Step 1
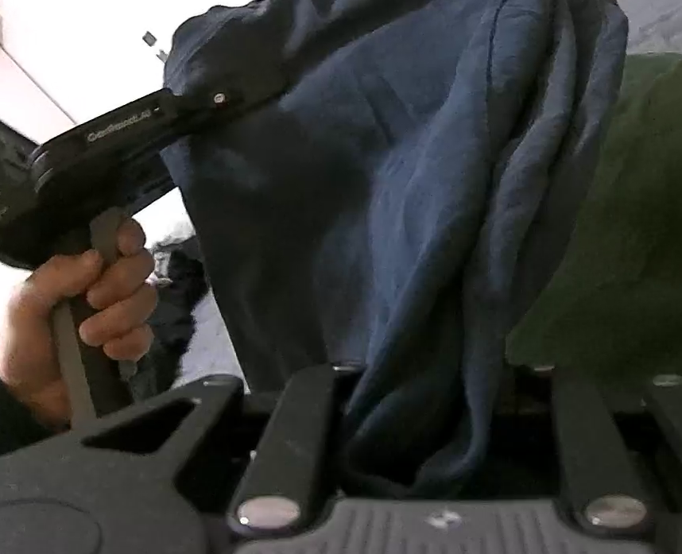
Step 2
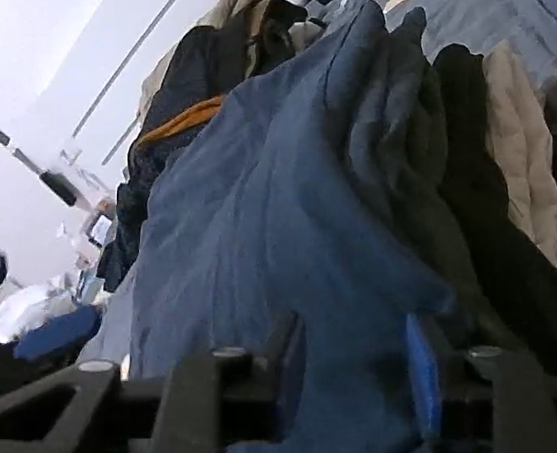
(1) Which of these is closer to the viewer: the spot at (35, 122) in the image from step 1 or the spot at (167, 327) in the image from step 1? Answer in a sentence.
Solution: The spot at (167, 327) in the image from step 1 is closest.
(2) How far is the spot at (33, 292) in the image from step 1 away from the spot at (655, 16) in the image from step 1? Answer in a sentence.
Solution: My estimate is 713 mm.
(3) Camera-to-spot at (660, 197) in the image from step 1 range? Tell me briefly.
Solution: Somewhere near 228 mm.
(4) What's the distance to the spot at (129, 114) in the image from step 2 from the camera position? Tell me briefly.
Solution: Maybe 2212 mm.
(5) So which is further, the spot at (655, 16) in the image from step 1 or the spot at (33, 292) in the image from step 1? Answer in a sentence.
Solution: The spot at (655, 16) in the image from step 1 is deeper.
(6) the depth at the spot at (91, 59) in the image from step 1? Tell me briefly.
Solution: Roughly 2531 mm from the viewpoint.
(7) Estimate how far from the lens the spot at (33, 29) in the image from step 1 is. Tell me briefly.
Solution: Looks like 2491 mm.
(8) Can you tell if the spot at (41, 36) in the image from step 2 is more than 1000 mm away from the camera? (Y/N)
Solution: Y
